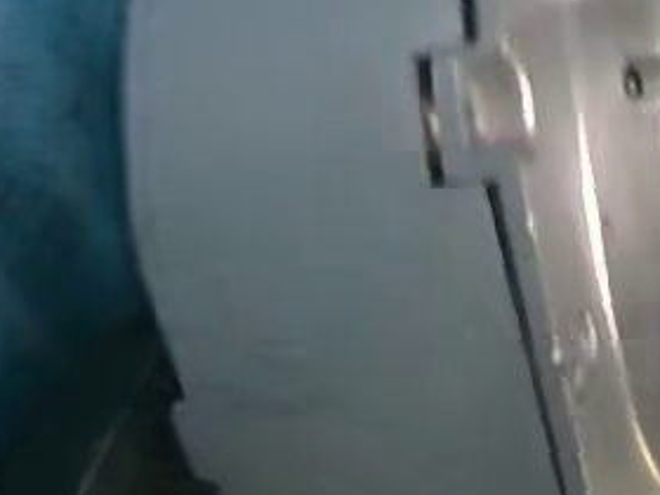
<question>Work out how far the point at (177, 333) is from the camera's viewpoint.
(A) 4.2 cm
(B) 7.3 cm</question>
<answer>B</answer>
<question>Work out how far the point at (225, 404) is from the camera's viewpoint.
(A) 4.4 cm
(B) 12.1 cm
(C) 7.3 cm</question>
<answer>C</answer>
<question>Work out how far the point at (229, 368) is from the camera's viewpoint.
(A) 3.6 cm
(B) 7.2 cm</question>
<answer>B</answer>
<question>Work out how far the point at (60, 392) is from the camera's viewpoint.
(A) 3.7 cm
(B) 7.9 cm</question>
<answer>B</answer>
